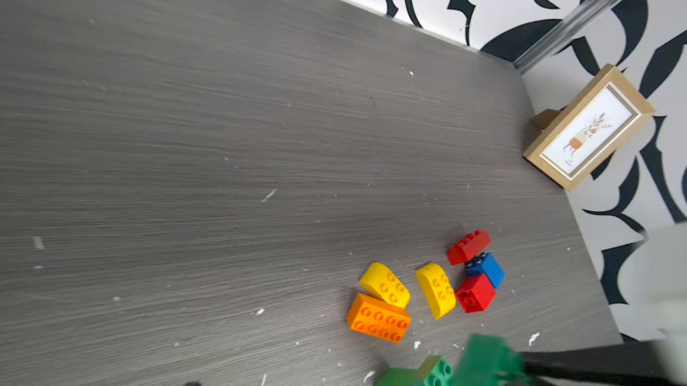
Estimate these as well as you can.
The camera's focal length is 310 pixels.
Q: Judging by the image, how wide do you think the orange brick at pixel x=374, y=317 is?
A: 3.6 cm.
